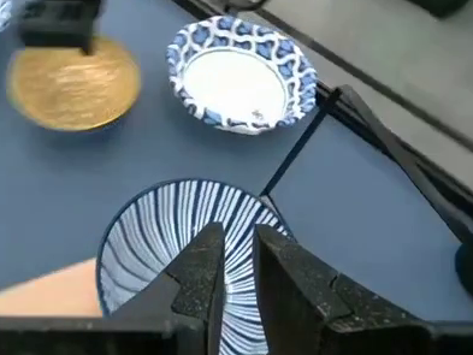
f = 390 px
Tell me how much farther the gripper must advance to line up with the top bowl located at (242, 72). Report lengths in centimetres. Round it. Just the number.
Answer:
42
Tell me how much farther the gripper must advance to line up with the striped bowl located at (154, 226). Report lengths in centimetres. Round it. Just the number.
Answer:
13
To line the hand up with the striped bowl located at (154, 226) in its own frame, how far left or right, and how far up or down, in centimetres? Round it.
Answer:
left 4 and down 7
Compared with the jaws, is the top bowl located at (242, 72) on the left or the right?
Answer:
right
